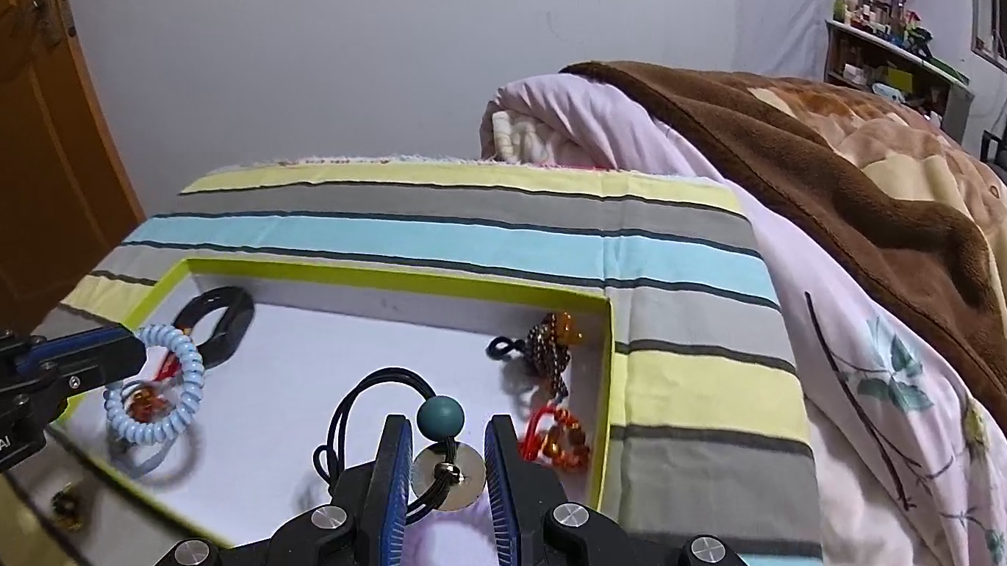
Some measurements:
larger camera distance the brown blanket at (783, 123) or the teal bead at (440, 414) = brown blanket
